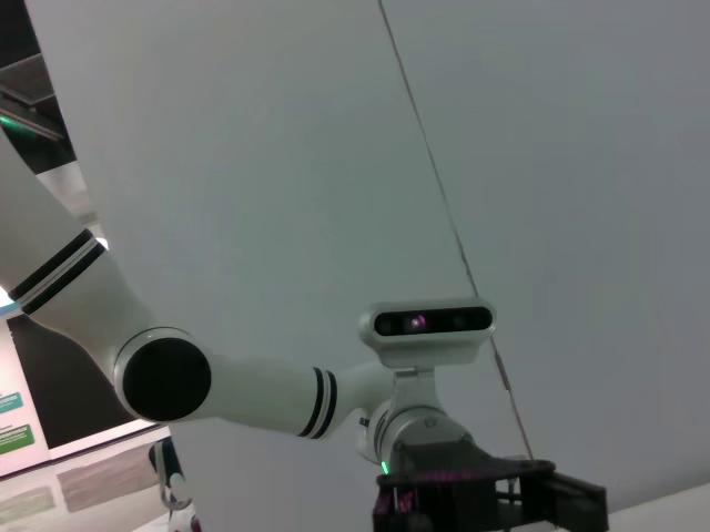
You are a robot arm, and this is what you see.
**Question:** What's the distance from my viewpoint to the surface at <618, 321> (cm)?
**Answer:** approx. 80.9 cm

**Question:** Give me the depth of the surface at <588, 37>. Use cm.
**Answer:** approx. 80.8 cm

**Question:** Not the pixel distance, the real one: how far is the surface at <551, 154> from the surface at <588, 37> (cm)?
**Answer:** approx. 14.6 cm

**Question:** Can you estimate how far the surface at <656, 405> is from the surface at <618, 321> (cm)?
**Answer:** approx. 10.8 cm

